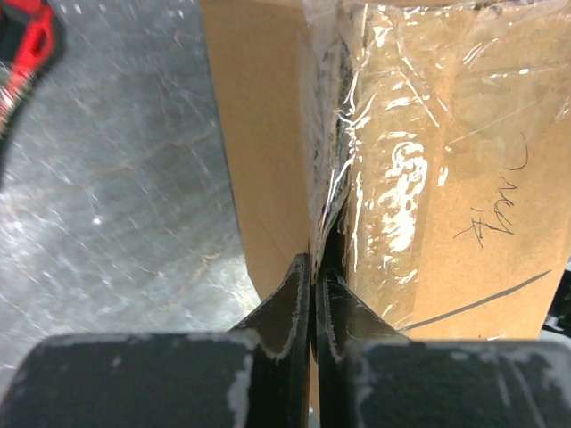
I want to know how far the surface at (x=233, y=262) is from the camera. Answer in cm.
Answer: The depth is 32.1 cm.
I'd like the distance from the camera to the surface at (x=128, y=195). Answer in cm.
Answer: Roughly 27.8 cm.
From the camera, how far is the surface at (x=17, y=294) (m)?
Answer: I'd estimate 0.261 m.
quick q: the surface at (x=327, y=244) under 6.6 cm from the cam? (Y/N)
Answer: N
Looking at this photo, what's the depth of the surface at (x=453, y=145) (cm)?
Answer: Its depth is about 9.8 cm.
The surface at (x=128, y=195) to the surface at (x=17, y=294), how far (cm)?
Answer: It comes to 9.1 cm.
